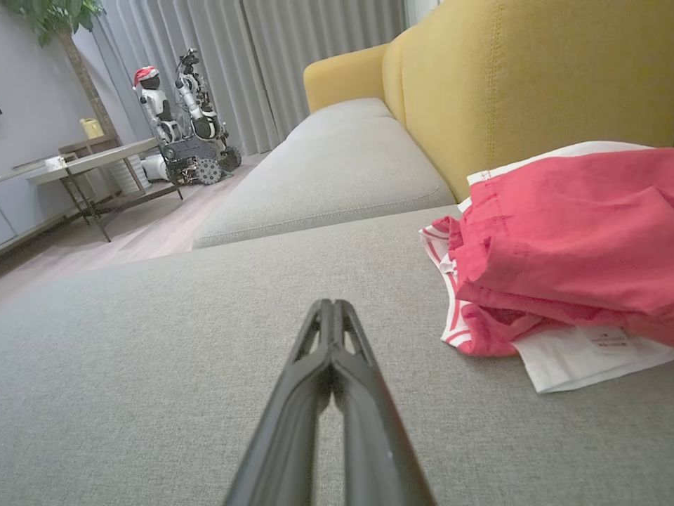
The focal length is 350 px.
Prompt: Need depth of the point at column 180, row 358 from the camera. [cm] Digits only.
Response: 28.8

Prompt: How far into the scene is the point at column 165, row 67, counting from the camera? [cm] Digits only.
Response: 345.8

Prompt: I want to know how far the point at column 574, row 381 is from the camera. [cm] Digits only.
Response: 19.5

